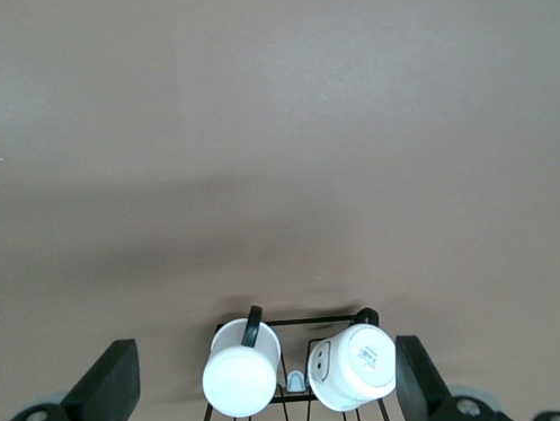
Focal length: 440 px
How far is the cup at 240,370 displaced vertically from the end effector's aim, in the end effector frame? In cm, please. 19.2 cm down
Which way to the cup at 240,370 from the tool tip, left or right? left
